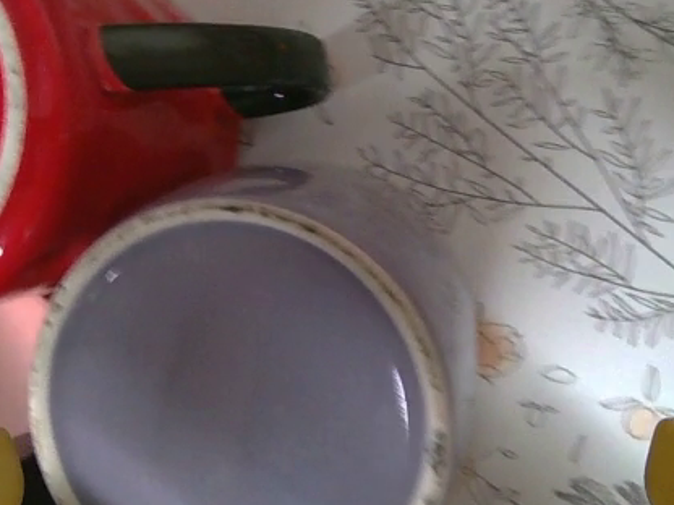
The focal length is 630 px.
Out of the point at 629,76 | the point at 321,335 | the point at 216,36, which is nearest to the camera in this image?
the point at 321,335

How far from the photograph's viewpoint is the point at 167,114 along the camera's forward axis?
0.445 feet

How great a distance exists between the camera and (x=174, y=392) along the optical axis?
4.27 inches

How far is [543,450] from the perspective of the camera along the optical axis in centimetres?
18.5

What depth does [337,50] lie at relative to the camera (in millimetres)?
180

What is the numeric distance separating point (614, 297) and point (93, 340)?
136 mm

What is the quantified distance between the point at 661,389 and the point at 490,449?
50mm

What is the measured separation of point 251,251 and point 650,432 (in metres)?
0.137

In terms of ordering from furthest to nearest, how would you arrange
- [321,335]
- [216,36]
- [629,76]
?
[629,76] > [216,36] > [321,335]

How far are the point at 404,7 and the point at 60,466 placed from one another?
142 mm

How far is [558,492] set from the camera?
0.611 ft

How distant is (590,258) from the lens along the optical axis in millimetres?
176

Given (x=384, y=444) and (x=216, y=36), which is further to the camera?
(x=216, y=36)

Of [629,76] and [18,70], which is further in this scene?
[629,76]

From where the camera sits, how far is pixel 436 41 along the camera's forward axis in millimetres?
175

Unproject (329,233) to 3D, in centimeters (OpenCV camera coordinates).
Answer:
(-0.1, -0.3, 10.1)

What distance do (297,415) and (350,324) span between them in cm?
1.8

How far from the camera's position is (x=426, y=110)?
0.584ft

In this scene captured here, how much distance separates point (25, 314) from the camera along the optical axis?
201mm

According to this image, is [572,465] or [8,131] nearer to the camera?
[8,131]

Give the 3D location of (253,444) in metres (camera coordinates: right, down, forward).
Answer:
(-0.014, 0.032, 0.107)

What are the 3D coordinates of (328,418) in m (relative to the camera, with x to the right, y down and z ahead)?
(-0.001, 0.027, 0.104)

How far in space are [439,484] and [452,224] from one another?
0.304 ft
